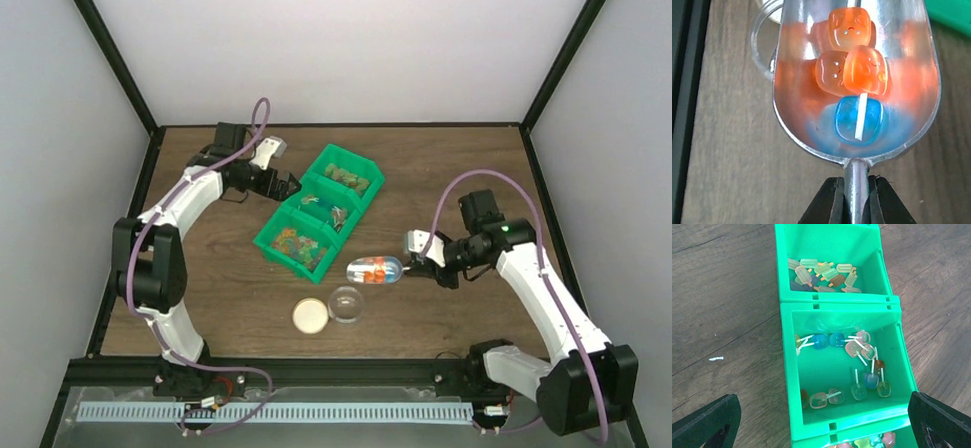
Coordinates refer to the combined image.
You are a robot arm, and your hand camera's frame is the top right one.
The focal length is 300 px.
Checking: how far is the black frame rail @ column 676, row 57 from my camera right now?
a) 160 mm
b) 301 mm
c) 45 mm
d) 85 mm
b
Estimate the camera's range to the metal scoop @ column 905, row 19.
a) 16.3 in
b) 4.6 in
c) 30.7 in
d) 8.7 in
b
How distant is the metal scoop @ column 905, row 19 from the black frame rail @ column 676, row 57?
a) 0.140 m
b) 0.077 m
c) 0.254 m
c
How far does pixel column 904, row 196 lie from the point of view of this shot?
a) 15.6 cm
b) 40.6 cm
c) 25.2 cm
c
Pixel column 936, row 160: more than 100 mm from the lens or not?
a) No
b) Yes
b
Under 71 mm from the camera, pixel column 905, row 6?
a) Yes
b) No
b
